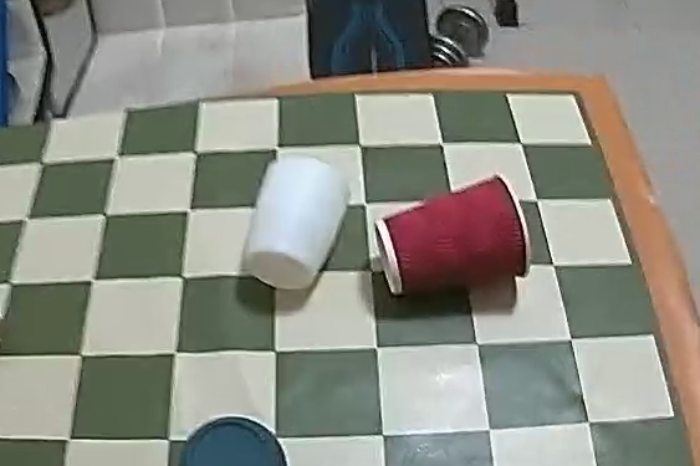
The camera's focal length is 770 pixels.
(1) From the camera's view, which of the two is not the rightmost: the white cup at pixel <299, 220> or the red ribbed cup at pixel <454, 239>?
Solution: the white cup
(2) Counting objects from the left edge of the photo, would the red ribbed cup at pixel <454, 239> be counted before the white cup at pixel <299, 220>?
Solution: no
